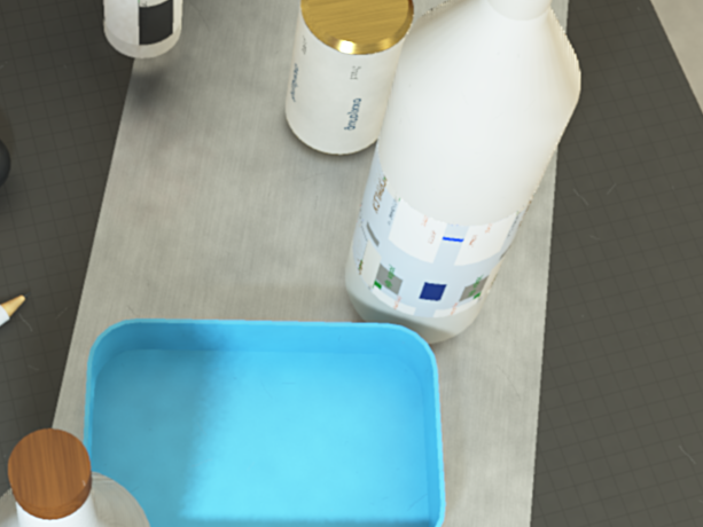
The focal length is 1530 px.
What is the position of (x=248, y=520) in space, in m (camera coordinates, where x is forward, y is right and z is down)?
(0.862, -0.058, 0.145)

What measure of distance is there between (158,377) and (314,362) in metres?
0.093

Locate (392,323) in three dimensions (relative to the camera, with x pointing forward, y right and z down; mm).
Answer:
(907, 24, 36)

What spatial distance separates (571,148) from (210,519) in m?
0.342

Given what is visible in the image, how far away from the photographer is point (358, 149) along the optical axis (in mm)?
973

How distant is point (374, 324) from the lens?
88.1 centimetres

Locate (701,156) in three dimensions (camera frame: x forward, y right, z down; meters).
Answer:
(1.009, 0.228, -0.070)

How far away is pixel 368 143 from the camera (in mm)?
974

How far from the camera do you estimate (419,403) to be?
0.905 metres

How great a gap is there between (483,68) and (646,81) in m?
0.364

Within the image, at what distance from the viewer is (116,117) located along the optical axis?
0.971 m

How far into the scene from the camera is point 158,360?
2.946ft

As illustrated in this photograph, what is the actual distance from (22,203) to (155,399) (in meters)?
0.154

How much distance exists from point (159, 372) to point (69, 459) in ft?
1.106

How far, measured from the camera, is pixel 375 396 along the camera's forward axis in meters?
0.904

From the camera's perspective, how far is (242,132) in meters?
0.976

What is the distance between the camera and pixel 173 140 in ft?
3.176

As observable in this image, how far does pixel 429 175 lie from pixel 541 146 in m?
0.059
